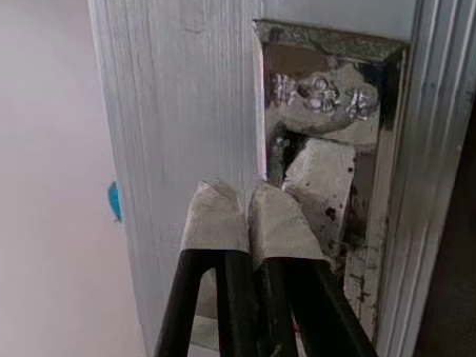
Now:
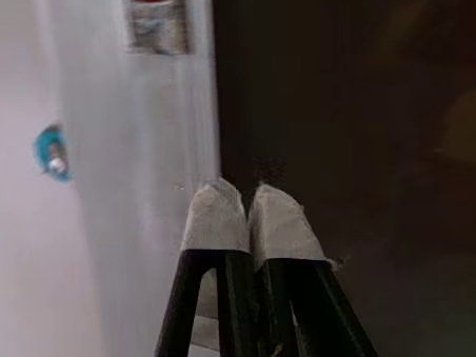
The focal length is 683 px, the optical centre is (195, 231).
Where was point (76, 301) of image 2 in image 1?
[143, 343]
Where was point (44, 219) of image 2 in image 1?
[114, 260]
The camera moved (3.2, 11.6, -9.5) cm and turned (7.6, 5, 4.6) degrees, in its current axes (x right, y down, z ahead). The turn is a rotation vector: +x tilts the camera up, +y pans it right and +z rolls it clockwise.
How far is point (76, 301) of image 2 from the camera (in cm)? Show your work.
In image 1: (143, 343)
Lens distortion: small
With the camera's turn undone = (143, 343) rotated by (-7.6, -5, -4.6) degrees = (93, 447)
Parallax in y = 447 − 301 = 146 px
Pixels from centre = 447 − 231 = 216 px
Depth = (focal length × move down − pixels from centre × move ahead) ÷ parallax = (683 × 11.6 − 216 × (-9.5)) ÷ 146 = (7922.8 − (-2052)) ÷ 146 = 9974.8 ÷ 146 = 68.3 cm
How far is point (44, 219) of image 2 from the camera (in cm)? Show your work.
In image 1: (114, 260)
Lens distortion: small
With the camera's turn undone = (114, 260) rotated by (-7.6, -5, -4.6) degrees = (57, 362)
Parallax in y = 362 − 219 = 143 px
Pixels from centre = 362 − 231 = 131 px
Depth = (focal length × move down − pixels from centre × move ahead) ÷ parallax = (683 × 11.6 − 131 × (-9.5)) ÷ 143 = (7922.8 − (-1244.5)) ÷ 143 = 9167.3 ÷ 143 = 64.1 cm
